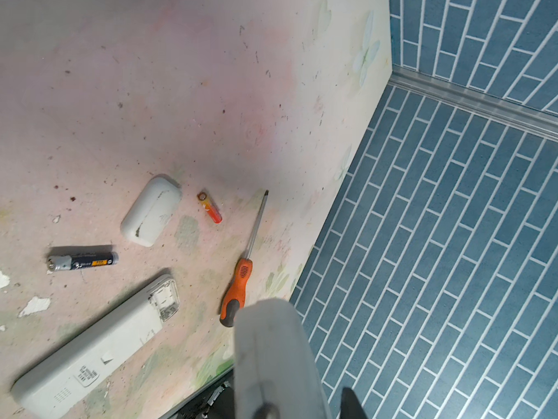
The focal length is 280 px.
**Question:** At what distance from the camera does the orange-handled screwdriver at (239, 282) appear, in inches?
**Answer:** roughly 16.1in

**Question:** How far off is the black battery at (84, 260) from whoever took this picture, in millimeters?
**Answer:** roughly 208mm

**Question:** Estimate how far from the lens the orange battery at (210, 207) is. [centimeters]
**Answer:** roughly 29.9cm

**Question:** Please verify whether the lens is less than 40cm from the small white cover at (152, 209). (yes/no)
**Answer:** yes

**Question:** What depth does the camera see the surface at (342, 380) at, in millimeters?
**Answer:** roughly 723mm

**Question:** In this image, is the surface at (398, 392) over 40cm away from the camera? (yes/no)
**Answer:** yes

